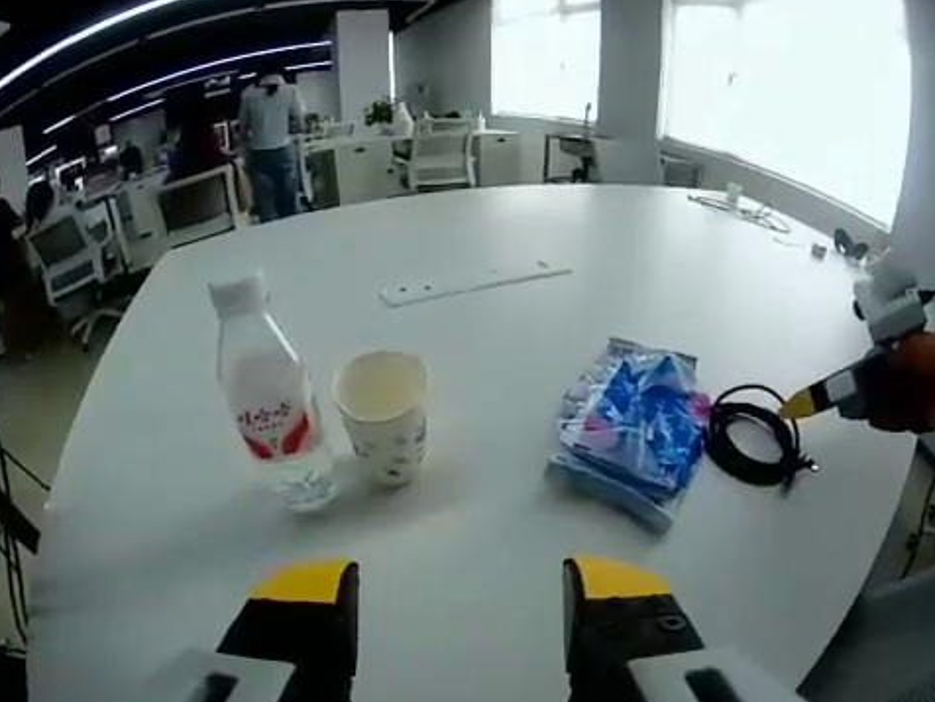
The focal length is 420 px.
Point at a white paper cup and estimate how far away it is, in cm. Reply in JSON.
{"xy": [382, 386], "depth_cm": 29.8}
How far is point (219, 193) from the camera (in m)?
1.60
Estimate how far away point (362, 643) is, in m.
0.20
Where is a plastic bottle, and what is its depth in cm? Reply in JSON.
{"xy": [264, 380], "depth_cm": 20.8}
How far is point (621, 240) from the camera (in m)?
0.76
